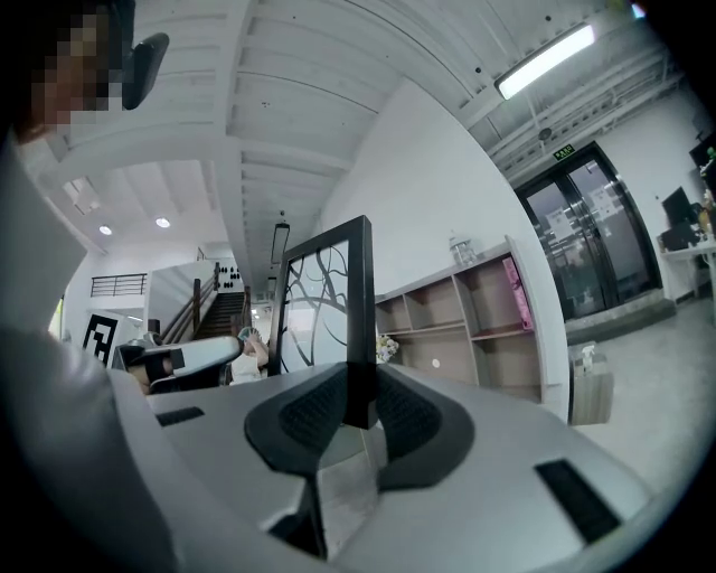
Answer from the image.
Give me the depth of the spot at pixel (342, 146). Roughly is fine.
~1405 millimetres
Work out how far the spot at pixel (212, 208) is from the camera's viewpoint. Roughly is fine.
~3467 millimetres
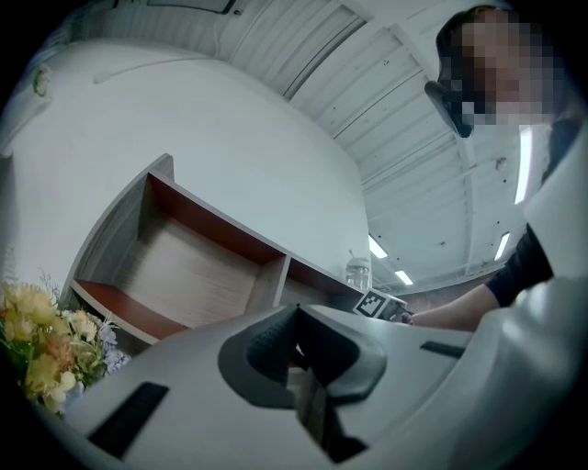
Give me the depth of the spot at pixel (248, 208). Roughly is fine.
~398 millimetres
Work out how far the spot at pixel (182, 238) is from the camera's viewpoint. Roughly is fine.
~261 millimetres
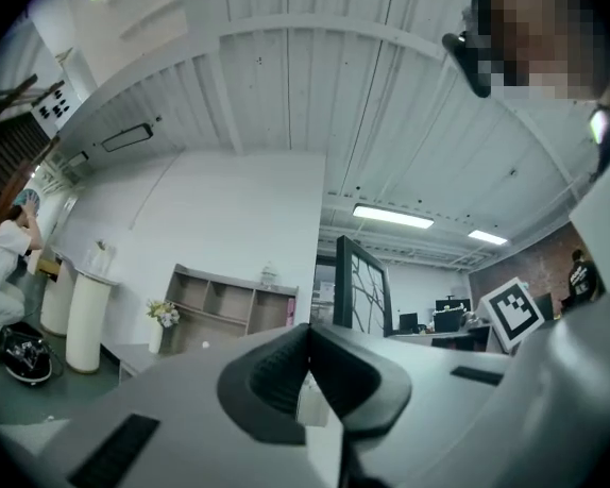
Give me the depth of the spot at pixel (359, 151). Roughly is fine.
~1576 millimetres
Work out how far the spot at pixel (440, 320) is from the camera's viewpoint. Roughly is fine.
~1715 millimetres
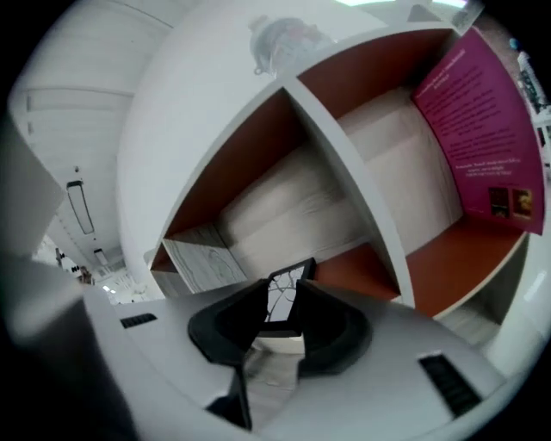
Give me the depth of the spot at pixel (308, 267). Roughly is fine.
~216 millimetres
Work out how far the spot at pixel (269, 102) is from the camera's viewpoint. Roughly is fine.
~85 millimetres
